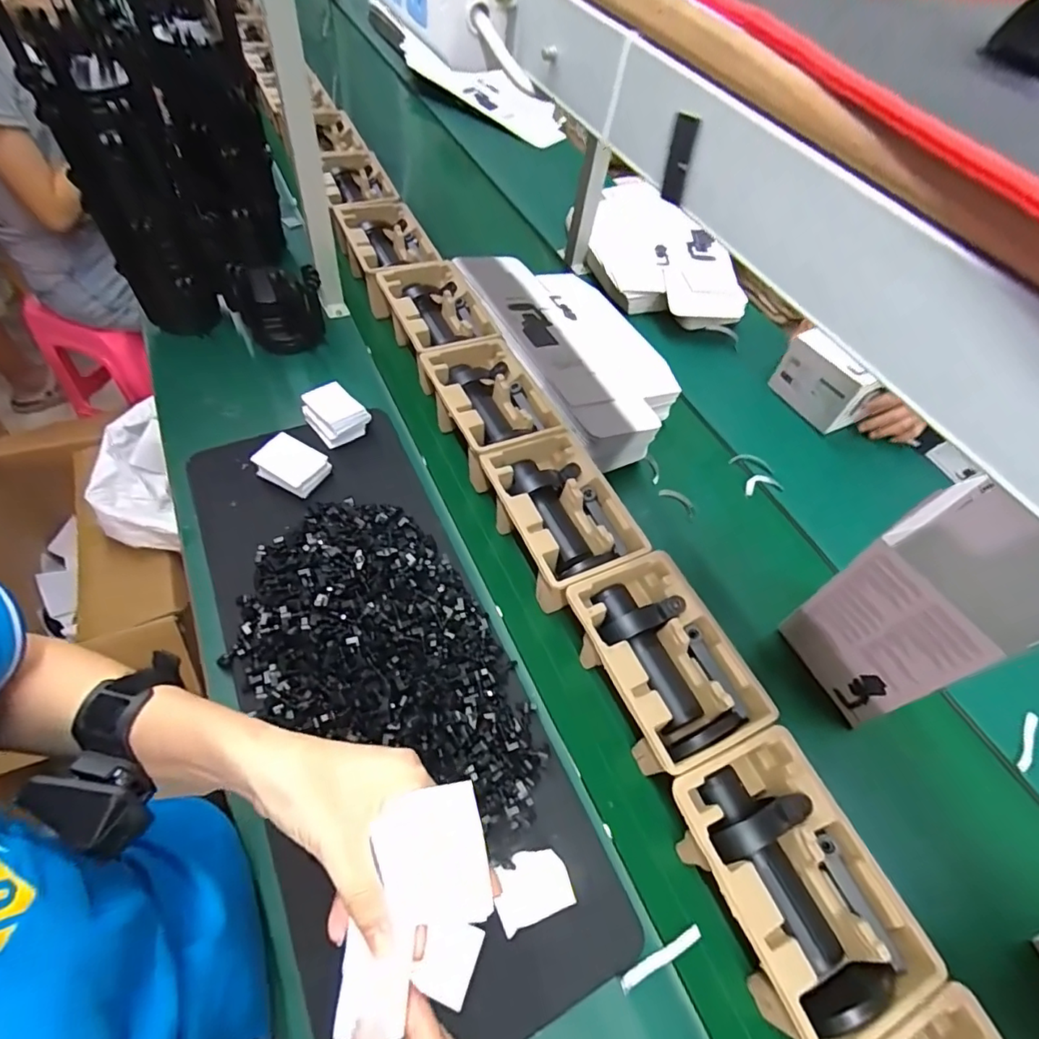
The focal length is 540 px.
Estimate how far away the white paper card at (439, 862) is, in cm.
27.3
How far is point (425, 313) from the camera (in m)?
0.913
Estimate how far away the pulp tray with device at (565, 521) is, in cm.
73.9
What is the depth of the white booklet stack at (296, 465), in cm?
77.9
